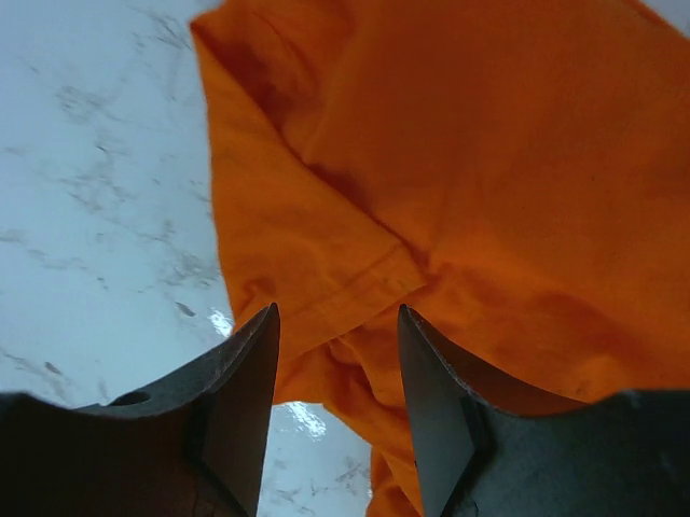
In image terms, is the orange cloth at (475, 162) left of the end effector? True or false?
False
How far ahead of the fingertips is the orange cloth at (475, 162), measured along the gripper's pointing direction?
5.4 cm in the pointing direction.
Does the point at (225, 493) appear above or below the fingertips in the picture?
The point at (225, 493) appears below the fingertips in the picture.
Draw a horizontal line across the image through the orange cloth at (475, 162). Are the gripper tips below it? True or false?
True.
